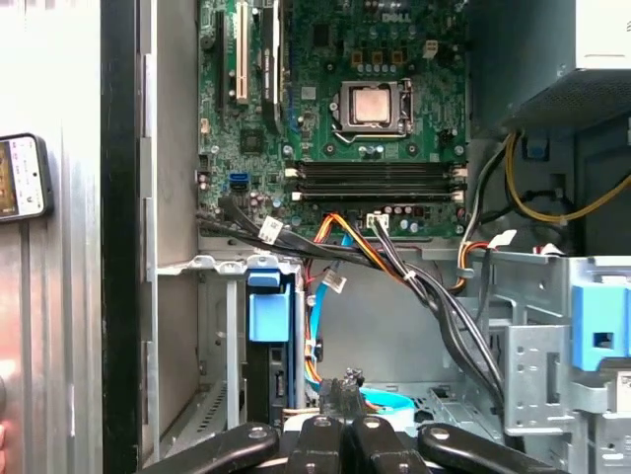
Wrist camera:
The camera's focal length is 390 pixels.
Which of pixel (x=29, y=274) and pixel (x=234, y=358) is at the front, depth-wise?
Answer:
Pixel (x=234, y=358).
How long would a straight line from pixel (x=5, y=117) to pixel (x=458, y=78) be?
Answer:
About 43.3 cm.
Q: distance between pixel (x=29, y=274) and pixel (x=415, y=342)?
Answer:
About 38.1 cm.
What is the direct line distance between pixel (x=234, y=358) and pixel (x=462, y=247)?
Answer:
About 22.6 cm.
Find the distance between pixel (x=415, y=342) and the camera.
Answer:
About 38.0 cm.
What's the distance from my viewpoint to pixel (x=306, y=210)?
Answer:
About 35.8 cm.
